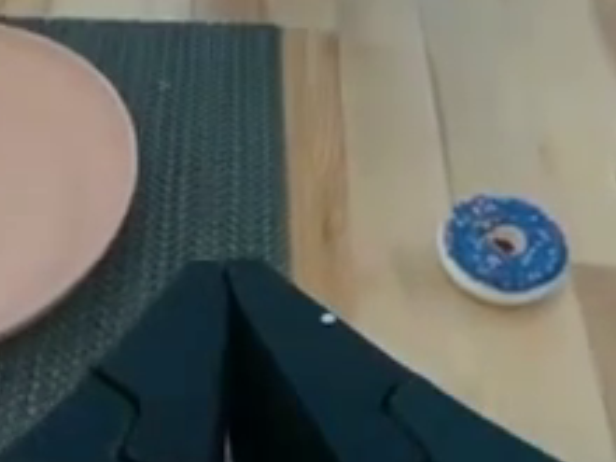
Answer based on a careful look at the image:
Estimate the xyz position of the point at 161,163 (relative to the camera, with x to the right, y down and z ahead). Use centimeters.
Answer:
(-6.7, -3.0, 40.7)

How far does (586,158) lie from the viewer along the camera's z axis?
439mm

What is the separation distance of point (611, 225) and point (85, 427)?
0.375 meters

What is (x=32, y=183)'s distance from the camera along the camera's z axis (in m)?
0.382

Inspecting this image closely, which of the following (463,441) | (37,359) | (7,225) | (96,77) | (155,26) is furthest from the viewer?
(155,26)

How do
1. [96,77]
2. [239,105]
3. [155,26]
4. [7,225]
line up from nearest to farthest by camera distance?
[7,225] → [96,77] → [239,105] → [155,26]

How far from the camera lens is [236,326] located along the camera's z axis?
88mm

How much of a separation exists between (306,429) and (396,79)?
40.4cm

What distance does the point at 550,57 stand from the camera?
1.596 feet

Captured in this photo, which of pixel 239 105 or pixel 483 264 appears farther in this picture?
pixel 239 105

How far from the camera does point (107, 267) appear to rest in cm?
36.5

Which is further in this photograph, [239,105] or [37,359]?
[239,105]

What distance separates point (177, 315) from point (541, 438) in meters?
0.277

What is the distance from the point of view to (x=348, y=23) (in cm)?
48.9

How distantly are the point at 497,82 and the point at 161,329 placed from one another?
409 millimetres

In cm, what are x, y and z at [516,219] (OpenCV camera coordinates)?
(8.2, -0.6, 38.7)

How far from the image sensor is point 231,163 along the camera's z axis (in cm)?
41.2

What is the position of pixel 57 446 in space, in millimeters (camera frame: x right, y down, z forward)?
(-17, 15, 62)

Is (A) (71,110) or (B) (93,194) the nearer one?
(B) (93,194)

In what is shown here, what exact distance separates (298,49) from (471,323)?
0.178 metres

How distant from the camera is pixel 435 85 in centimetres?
46.4

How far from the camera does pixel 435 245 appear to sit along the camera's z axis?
0.395 metres

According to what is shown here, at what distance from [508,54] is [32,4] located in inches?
10.00
